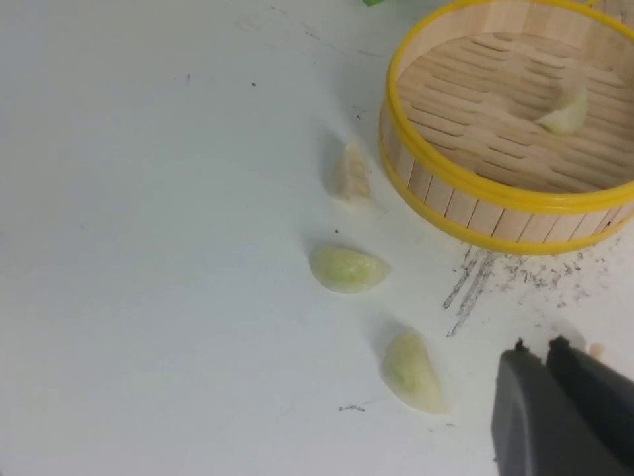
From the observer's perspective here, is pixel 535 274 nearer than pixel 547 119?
Yes

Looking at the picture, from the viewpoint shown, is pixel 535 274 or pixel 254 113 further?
pixel 254 113

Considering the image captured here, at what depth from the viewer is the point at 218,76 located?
57.2 centimetres

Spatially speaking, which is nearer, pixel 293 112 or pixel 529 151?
pixel 529 151

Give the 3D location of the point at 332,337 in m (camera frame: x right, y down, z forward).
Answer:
(0.011, 0.070, 0.422)

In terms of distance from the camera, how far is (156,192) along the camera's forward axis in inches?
19.51

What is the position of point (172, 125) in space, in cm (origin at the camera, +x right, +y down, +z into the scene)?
(-12.9, -10.0, 53.7)

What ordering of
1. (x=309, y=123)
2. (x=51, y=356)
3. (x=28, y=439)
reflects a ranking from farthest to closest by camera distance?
(x=309, y=123) → (x=51, y=356) → (x=28, y=439)

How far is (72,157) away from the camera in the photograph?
0.519 metres

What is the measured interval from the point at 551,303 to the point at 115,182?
1.170 feet

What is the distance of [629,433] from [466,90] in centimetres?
46.2

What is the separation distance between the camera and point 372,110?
0.544 m

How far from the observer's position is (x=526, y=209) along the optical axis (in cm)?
41.4

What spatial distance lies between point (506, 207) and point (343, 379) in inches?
6.43

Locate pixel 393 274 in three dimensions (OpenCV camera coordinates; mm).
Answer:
(57, 28, 450)

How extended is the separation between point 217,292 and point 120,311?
0.235ft

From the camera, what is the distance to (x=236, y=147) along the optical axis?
522 mm

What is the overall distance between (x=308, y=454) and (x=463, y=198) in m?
0.206

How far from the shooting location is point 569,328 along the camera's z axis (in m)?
0.425

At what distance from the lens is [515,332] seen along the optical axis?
1.390 ft

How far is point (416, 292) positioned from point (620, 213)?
0.505 ft

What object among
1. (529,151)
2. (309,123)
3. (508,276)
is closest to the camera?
(508,276)

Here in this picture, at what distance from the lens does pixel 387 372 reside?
0.401m
